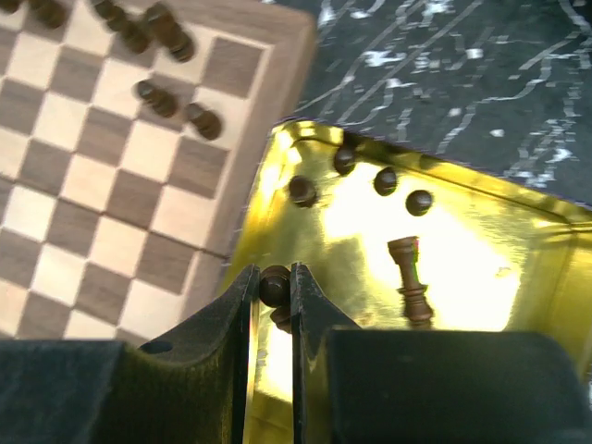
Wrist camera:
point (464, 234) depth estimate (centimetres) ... 22.6
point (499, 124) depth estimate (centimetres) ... 23.1
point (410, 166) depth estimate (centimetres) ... 22.2
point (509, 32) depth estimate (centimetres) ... 23.2
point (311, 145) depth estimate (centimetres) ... 23.5
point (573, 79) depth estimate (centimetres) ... 22.6
